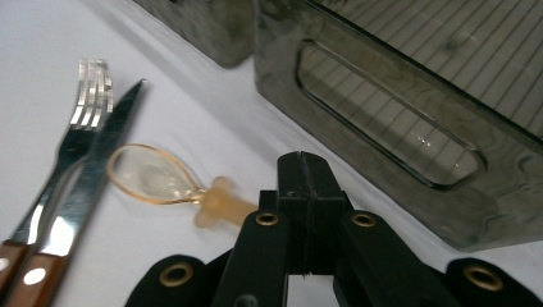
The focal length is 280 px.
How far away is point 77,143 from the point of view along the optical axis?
0.156 metres

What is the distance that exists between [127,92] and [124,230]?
84 mm

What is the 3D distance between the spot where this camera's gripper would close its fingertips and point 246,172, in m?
0.046

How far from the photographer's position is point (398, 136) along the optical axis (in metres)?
0.163

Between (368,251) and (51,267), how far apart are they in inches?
5.38

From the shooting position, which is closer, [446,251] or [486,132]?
[486,132]

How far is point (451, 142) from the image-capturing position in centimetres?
16.2

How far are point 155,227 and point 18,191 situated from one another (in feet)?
0.257

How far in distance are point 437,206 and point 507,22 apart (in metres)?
0.189

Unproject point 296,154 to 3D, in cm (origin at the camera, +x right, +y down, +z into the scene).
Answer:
(0.9, 0.0, 10.2)

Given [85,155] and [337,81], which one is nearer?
[85,155]

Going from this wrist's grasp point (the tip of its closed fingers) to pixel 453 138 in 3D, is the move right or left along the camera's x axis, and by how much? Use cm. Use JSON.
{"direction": "right", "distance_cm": 5.3}

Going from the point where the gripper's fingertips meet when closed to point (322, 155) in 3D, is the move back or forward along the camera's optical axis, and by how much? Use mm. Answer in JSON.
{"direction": "forward", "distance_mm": 47}

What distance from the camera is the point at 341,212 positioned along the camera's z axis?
0.248ft

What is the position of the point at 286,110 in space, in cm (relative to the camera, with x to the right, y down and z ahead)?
(0.9, -2.6, 16.5)

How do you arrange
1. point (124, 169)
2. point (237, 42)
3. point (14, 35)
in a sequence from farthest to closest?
point (14, 35) > point (237, 42) > point (124, 169)

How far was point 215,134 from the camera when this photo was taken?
0.163 metres

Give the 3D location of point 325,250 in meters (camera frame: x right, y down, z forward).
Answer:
(0.016, 0.027, 0.078)

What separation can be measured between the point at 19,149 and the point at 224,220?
0.416 ft

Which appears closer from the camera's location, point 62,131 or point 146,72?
point 62,131

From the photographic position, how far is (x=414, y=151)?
0.159 meters

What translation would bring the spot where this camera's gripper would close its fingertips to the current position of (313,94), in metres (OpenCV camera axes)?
(0.012, -0.038, 0.024)

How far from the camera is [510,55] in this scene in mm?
197

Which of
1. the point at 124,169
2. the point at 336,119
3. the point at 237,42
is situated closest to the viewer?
the point at 336,119

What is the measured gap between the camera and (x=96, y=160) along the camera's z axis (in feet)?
0.488

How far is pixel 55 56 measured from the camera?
7.49 inches
